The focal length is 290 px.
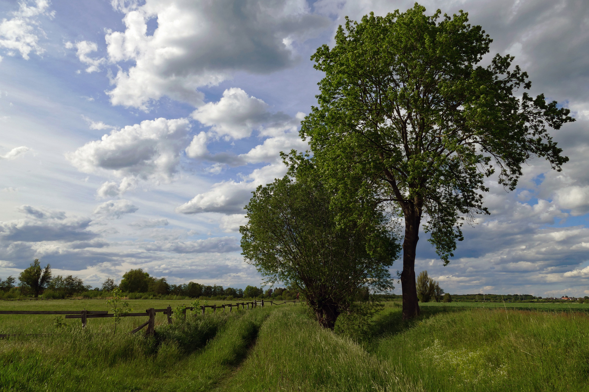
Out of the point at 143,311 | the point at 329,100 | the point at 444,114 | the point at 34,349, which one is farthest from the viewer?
the point at 143,311

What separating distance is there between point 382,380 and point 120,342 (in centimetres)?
896

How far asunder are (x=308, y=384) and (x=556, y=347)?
705cm

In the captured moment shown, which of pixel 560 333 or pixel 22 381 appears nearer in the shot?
pixel 22 381

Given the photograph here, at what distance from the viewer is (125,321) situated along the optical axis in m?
16.3

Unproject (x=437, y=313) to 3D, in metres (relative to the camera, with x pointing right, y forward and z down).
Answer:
(8.08, 16.66, 6.65)

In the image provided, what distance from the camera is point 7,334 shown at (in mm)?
9375

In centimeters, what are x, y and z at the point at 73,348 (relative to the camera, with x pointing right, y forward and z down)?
(-670, 893, 463)

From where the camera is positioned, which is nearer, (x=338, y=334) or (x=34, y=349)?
(x=34, y=349)

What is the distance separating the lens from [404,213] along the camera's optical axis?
18.2 metres

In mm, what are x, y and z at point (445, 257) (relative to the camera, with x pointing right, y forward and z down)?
(8975, 17469, 3674)

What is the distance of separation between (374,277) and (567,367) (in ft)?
39.6

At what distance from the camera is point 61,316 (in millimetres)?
11727

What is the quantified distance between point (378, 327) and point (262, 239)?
33.0 ft

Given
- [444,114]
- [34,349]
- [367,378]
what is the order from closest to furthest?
1. [367,378]
2. [34,349]
3. [444,114]

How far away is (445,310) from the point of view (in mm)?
17844

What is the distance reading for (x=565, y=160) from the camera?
15766 millimetres

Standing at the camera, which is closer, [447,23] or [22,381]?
[22,381]

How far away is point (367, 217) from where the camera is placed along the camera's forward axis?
15.7 m

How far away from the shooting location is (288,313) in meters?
25.5

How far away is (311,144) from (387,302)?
2832 cm

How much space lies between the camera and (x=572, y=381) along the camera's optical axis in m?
6.70

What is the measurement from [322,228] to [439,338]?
8191 mm
